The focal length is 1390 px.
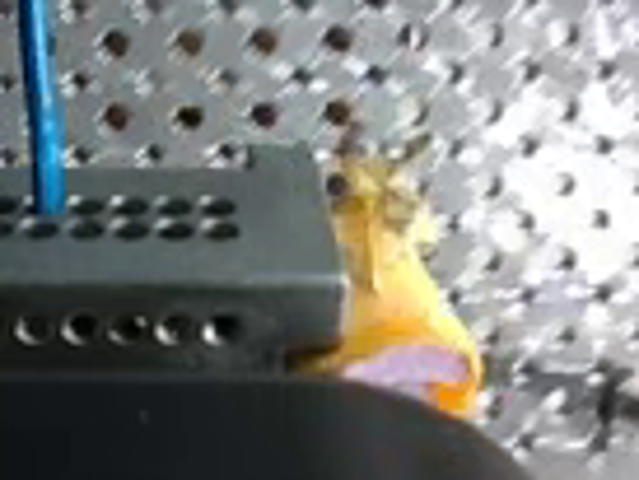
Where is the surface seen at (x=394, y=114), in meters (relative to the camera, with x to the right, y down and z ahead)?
(0.020, -0.034, 0.385)

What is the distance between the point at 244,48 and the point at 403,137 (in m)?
0.049

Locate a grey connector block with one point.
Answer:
[76, 235]

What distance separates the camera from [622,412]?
0.400 meters

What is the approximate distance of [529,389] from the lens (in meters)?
0.400

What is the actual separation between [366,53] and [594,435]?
122mm

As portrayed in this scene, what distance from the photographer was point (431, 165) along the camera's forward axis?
0.387 metres

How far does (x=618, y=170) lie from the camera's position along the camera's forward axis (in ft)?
1.302

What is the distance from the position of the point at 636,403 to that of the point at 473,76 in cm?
9.6

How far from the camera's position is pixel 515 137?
39.1 centimetres

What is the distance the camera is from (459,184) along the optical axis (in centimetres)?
39.0

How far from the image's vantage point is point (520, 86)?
389mm

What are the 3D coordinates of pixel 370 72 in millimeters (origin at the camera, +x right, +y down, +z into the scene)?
(14, -46, 385)

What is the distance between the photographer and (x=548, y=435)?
1.319 feet

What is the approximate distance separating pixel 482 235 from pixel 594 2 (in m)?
0.069
